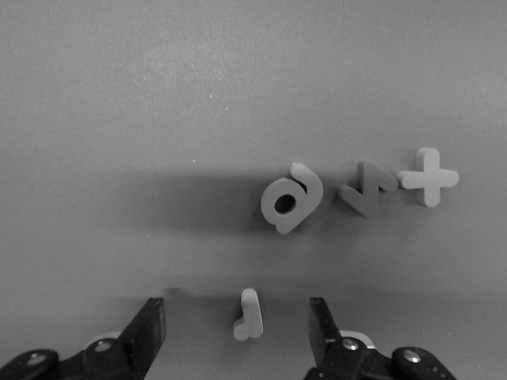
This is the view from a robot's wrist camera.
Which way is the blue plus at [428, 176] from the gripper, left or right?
right

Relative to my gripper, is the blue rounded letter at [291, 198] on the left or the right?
right

